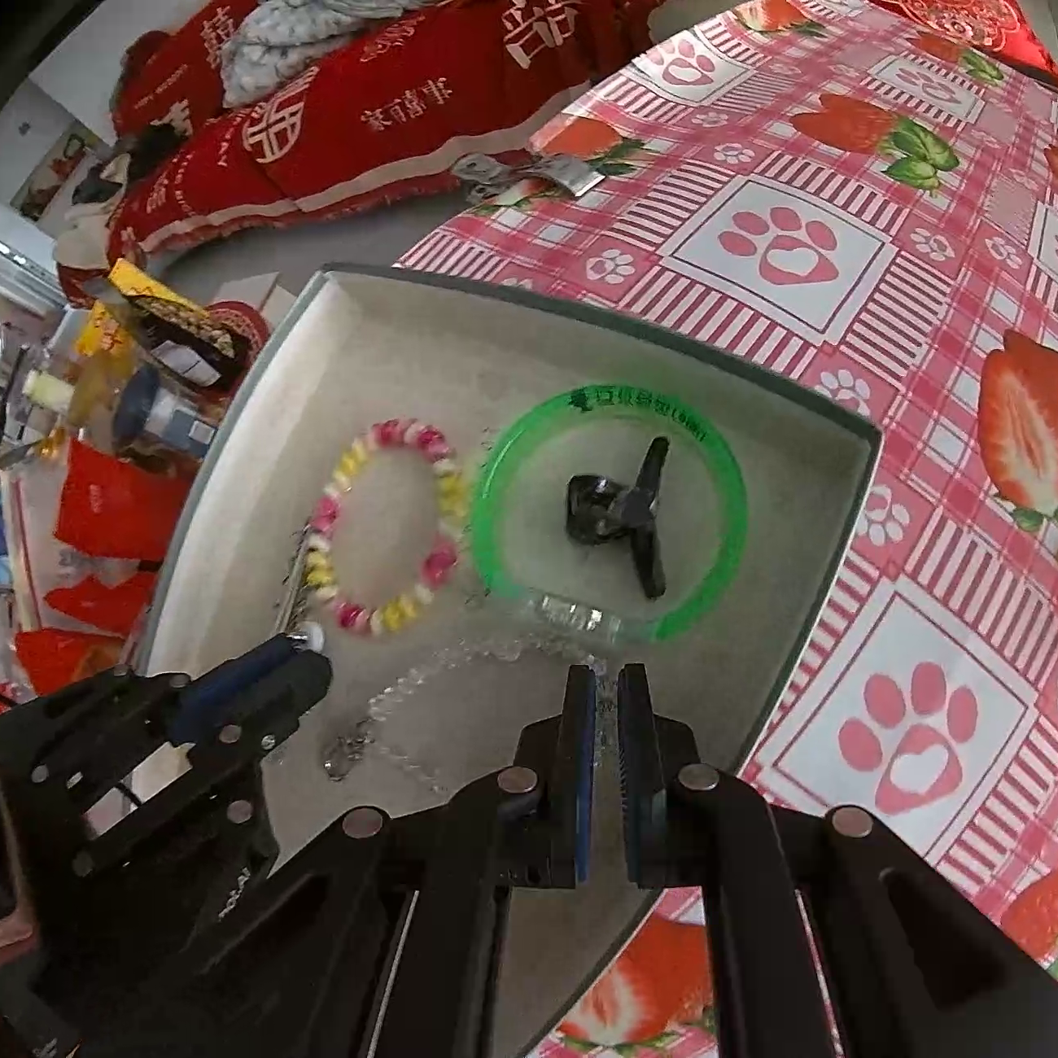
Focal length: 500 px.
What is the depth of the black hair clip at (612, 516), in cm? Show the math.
Actual size: about 2.3 cm
Opposite edges: (566, 516), (654, 517)
Size in the image = sqrt((654 - 566)^2 + (517 - 516)^2) = 88 px
Distance = focal length * actual size / size in the image = 500 * 2.3 / 88 = 13.1 cm
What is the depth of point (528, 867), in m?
0.06
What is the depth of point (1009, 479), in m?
0.12
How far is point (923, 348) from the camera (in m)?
0.14
